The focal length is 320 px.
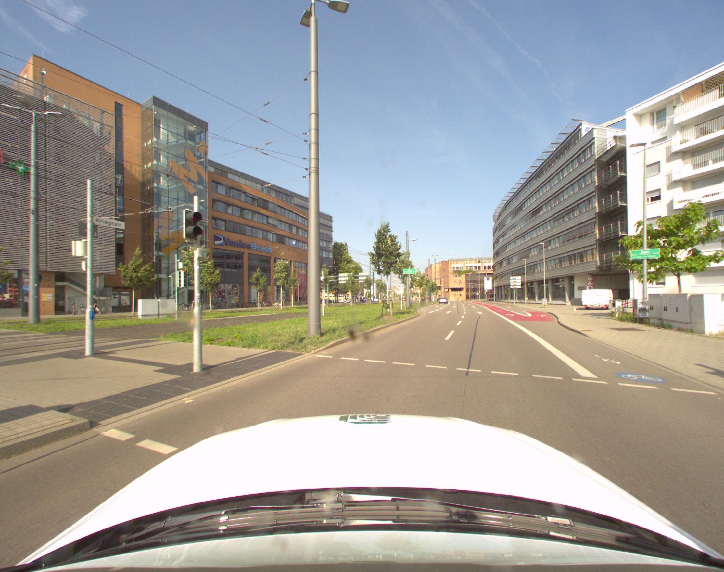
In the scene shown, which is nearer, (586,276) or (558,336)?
(558,336)

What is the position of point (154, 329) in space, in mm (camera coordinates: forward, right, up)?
(15299, -10134, -2101)

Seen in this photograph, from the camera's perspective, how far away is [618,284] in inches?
1724

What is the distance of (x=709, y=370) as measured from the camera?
6.41 meters

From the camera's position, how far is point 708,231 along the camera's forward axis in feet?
53.1

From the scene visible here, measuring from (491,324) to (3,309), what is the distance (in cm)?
4346

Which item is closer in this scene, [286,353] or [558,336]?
[286,353]

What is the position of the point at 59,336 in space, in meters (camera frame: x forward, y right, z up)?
(12.88, -12.47, -2.07)

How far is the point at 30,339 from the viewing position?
11.9 metres

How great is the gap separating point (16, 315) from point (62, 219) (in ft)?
38.3

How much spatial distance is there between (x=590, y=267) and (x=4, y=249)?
5927 centimetres

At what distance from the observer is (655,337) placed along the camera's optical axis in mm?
10567

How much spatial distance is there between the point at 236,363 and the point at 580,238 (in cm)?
4936

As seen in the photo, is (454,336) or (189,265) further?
(189,265)

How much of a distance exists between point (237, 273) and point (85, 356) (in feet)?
177

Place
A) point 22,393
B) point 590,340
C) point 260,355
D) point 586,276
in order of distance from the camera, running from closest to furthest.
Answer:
point 22,393
point 260,355
point 590,340
point 586,276

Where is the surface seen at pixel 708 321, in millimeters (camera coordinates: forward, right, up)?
(10571, 11612, -1172)

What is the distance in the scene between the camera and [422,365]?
22.8 feet

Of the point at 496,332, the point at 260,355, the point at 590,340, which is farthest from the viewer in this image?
the point at 496,332

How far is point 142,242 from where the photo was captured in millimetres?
45271

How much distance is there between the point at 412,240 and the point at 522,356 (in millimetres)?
32930

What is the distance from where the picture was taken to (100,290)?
38.8m

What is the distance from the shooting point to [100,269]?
118ft
